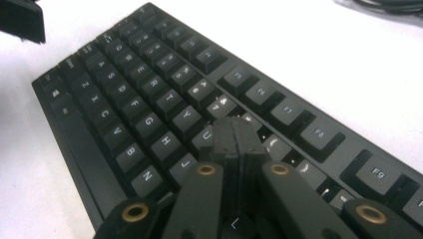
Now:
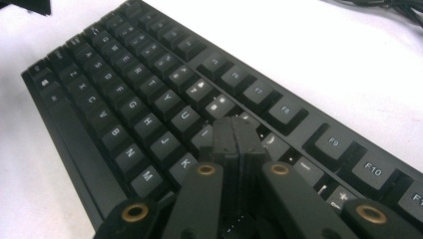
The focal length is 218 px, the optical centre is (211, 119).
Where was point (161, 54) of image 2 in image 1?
[178, 65]
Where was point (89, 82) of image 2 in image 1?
[102, 93]
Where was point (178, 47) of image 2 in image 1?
[196, 58]
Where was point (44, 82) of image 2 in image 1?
[55, 92]
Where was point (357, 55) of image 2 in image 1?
[390, 68]
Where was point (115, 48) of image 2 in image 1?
[129, 58]
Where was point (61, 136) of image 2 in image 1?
[73, 153]
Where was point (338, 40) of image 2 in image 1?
[368, 51]
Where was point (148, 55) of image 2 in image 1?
[164, 66]
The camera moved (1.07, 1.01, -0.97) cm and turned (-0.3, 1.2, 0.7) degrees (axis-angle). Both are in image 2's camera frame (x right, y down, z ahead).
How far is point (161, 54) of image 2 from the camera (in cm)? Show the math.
In image 1: (178, 65)
Lens distortion: small
With the camera's turn undone = (178, 65) rotated by (0.3, -1.2, -0.7) degrees = (173, 64)
Disparity in x = 173 - 161 = 12 px
Pixels from centre = 173 - 211 = -38 px
Depth = (focal length * move right - pixels from centre * move ahead) / disparity = (218 * 1.07 - (-38) * (-0.97)) / 12 = (233.26 - 36.86) / 12 = 196.4 / 12 = 16.4 cm
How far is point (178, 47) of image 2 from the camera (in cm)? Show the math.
In image 1: (196, 58)
Lens distortion: small
With the camera's turn undone = (196, 58) rotated by (0.3, -1.2, -0.7) degrees = (191, 57)
Disparity in x = 191 - 178 = 13 px
Pixels from centre = 191 - 211 = -20 px
Depth = (focal length * move right - pixels from centre * move ahead) / disparity = (218 * 1.07 - (-20) * (-0.97)) / 13 = (233.26 - 19.4) / 13 = 213.86 / 13 = 16.5 cm
